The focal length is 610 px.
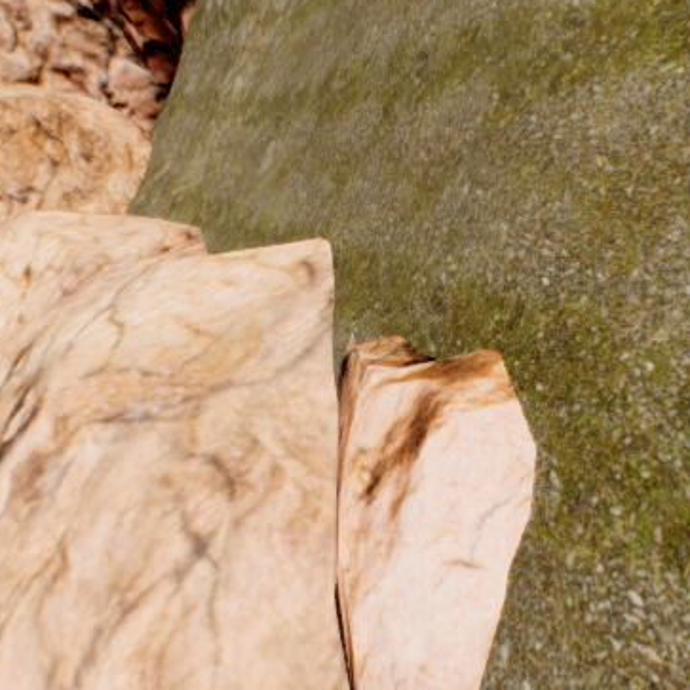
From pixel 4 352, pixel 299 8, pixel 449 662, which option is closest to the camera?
pixel 449 662

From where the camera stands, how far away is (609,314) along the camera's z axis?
4.17 metres

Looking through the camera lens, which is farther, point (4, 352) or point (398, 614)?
point (4, 352)

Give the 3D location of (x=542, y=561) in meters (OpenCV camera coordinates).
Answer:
(1.30, 1.40, 3.86)

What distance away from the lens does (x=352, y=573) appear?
15.7 ft

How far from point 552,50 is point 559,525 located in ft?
15.5

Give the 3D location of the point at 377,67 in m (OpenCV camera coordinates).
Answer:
(0.58, -4.58, 9.87)

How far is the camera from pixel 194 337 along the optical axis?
8.67 metres

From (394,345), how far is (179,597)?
3199mm

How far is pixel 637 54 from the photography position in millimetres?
4907

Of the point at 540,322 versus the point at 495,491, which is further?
the point at 540,322

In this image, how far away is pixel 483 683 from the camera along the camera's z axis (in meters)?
3.89

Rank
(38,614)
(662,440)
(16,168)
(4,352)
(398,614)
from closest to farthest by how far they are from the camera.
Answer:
(662,440) < (398,614) < (38,614) < (4,352) < (16,168)

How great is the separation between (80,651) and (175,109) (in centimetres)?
2183

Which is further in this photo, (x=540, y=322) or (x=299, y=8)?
(x=299, y=8)

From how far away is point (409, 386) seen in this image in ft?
17.0

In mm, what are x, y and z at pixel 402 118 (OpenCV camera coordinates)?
(835, -3162, 8342)

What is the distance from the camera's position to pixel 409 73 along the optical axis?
865 centimetres

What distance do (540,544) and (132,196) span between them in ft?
83.8

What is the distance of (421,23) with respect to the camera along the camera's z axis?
8.88 metres

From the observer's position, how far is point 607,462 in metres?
3.74

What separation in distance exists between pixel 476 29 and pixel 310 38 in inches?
338

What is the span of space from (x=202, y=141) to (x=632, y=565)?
18467mm
